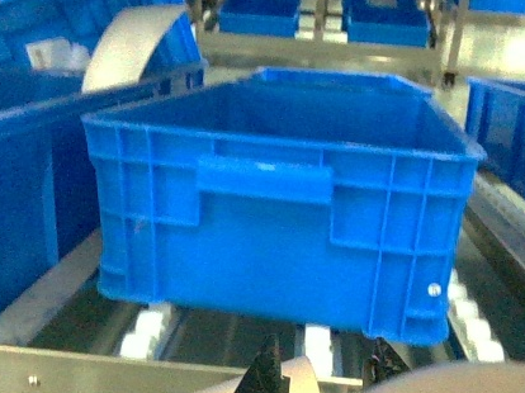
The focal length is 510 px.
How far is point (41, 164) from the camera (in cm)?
42.4
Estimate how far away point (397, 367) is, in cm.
9.7
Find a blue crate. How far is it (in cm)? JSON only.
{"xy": [282, 207], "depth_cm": 40.6}
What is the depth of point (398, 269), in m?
0.409
